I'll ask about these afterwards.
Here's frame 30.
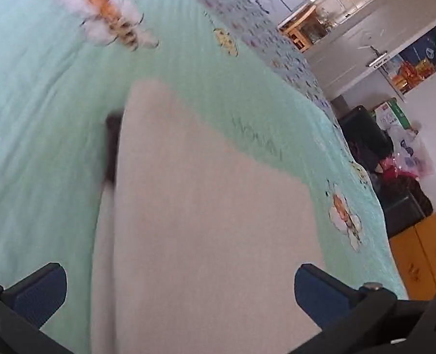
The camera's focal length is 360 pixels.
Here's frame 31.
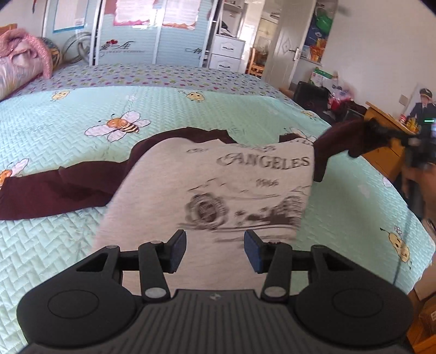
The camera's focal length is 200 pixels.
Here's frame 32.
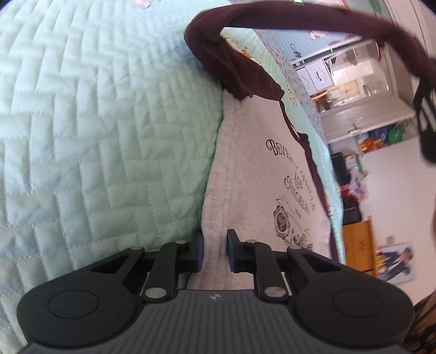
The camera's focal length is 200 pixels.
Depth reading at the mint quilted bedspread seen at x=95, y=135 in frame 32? It's about 0.4 feet away.
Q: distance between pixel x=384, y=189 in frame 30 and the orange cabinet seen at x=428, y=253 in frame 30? It's about 1.4 feet.
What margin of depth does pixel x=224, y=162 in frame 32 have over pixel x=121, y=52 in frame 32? Estimated 0.2 feet.
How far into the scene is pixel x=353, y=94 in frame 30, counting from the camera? It's about 8.5 feet away.
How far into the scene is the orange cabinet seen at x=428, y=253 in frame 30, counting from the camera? Approximately 4.3 feet.
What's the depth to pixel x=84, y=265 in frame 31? Maybe 0.2 feet.
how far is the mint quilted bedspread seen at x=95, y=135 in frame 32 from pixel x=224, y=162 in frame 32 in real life I'd say 0.4 feet.
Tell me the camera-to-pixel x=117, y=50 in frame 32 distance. About 0.5 feet from the camera.
